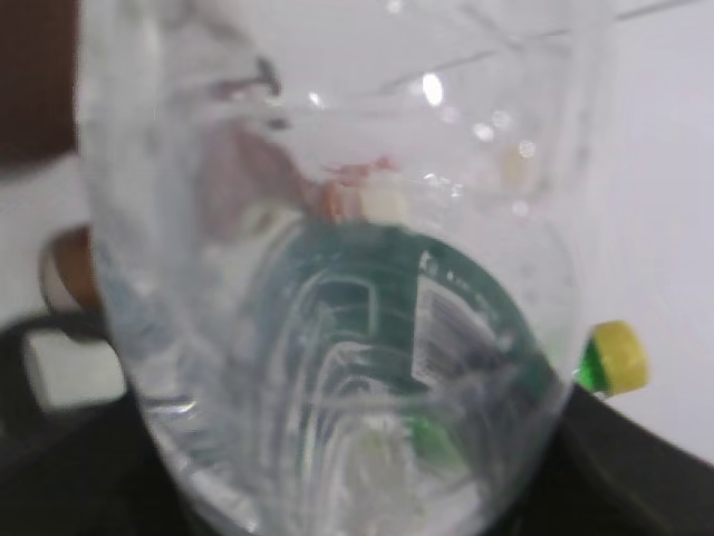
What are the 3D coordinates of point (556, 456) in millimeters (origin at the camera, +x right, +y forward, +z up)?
(27, 76, -29)

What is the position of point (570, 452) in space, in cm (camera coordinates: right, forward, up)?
(2.7, 7.2, -2.7)

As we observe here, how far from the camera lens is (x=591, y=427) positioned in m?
0.078

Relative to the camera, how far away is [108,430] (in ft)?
0.254

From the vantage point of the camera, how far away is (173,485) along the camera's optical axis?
0.083 metres

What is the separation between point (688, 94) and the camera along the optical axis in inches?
17.61

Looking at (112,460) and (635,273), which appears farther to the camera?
(635,273)

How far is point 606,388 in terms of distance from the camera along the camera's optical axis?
285 mm

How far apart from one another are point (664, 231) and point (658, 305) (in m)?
0.060

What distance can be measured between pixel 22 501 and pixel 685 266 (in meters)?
0.490

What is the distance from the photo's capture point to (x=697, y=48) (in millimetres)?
447

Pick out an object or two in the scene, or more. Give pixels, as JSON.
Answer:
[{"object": "cestbon", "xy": [336, 279]}]

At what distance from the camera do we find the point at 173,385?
0.089 m

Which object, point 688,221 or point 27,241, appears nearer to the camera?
point 27,241

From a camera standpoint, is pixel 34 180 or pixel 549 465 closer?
pixel 549 465

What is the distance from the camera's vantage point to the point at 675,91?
44.8 centimetres

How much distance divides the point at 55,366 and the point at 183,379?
0.231 meters
